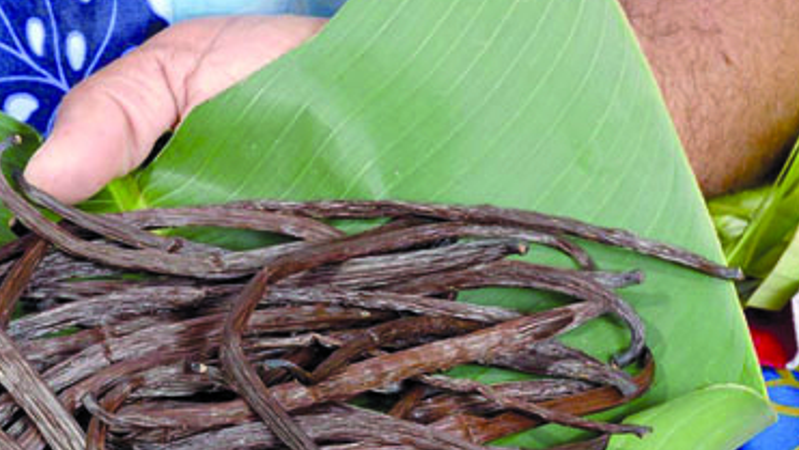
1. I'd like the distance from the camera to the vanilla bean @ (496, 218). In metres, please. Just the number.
0.511
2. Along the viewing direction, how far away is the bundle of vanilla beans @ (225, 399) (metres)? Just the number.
0.485
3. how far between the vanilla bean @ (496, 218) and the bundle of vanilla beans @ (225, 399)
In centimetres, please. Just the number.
9.7
